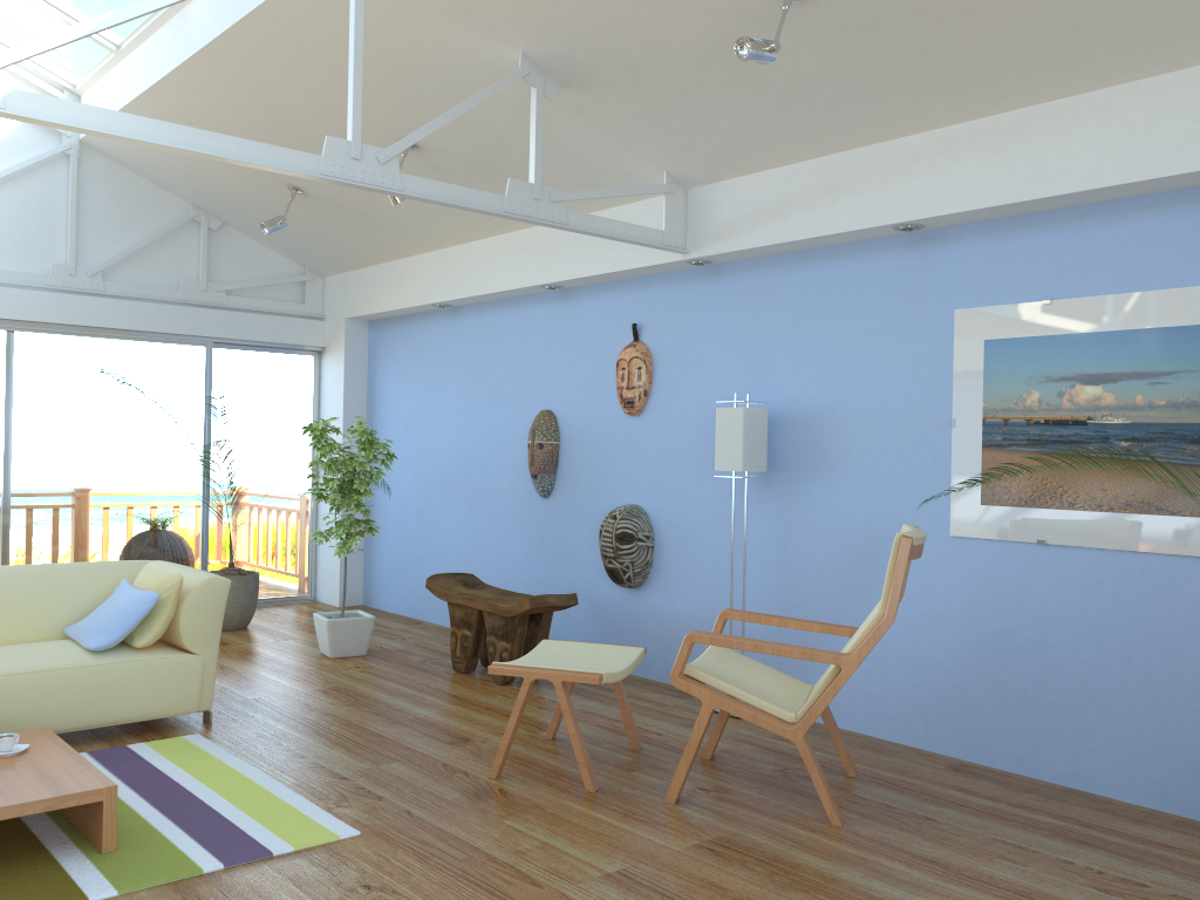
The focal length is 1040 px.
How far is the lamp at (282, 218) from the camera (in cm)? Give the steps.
Edge pixels: (299, 187), (264, 234)
Actual size ≈ 37.5 cm
Size in pixels = sqrt((299 - 264)^2 + (234 - 187)^2) = 59 px
Distance = focal length * actual size / size in pixels = 1040 * 37.5 / 59 = 661.0 cm
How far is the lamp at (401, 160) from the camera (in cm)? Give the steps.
Edge pixels: (411, 145), (396, 206)
Actual size ≈ 34.0 cm
Size in pixels = sqrt((411 - 396)^2 + (206 - 145)^2) = 63 px
Distance = focal length * actual size / size in pixels = 1040 * 34.0 / 63 = 561.3 cm
